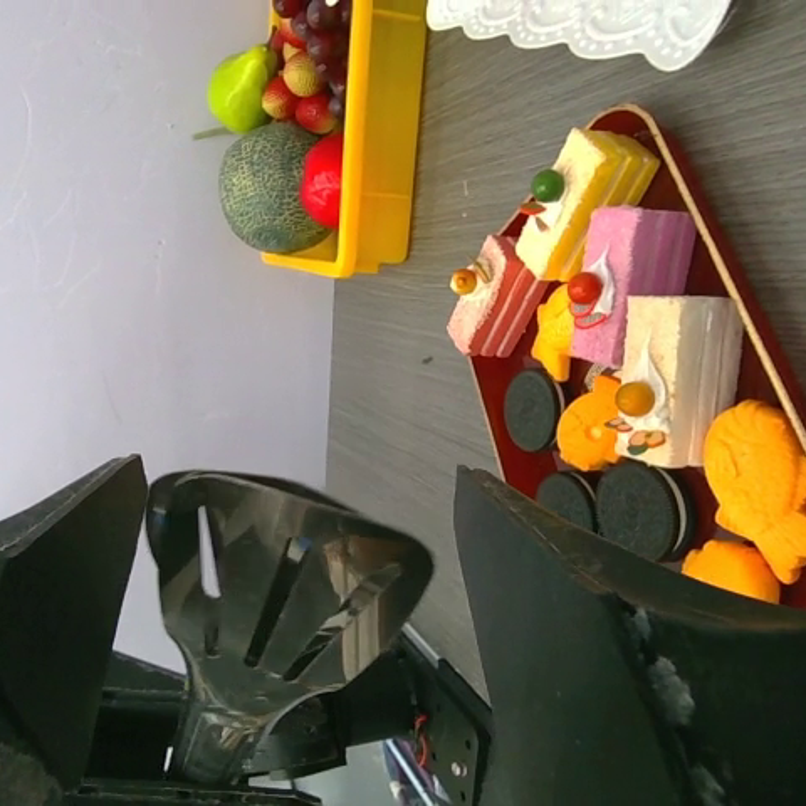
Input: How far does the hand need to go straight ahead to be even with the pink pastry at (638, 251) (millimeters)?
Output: 133 millimeters
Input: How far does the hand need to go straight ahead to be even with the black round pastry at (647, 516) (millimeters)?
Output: 61 millimeters
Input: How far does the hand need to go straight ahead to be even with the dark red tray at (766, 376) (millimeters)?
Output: 80 millimeters
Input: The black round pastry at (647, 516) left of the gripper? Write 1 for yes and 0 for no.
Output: 0
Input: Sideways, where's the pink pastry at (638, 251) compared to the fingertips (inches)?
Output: 5.3 inches right
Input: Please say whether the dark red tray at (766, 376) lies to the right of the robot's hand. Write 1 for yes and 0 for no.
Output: 1
